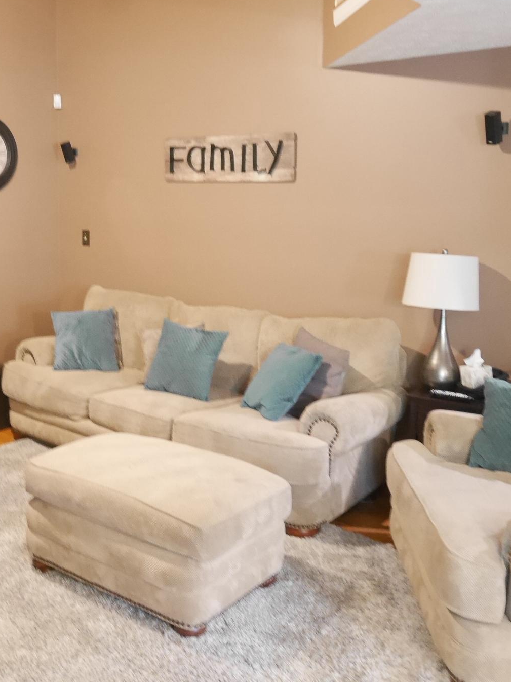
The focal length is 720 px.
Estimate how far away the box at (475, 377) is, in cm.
364.6
